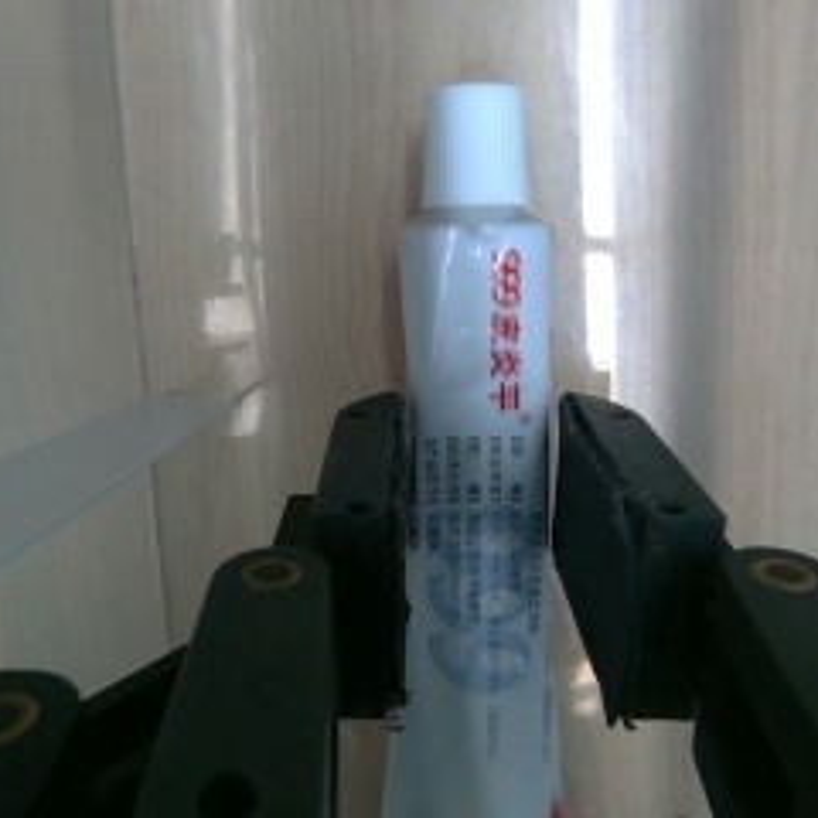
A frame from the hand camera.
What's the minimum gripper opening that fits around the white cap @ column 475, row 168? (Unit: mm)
roughly 11 mm
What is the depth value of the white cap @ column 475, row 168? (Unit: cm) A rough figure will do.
Estimated at 9 cm.
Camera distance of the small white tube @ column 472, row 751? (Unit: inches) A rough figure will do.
Maybe 4 in.
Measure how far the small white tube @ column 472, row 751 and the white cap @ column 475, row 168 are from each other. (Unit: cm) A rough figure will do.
Approximately 7 cm.
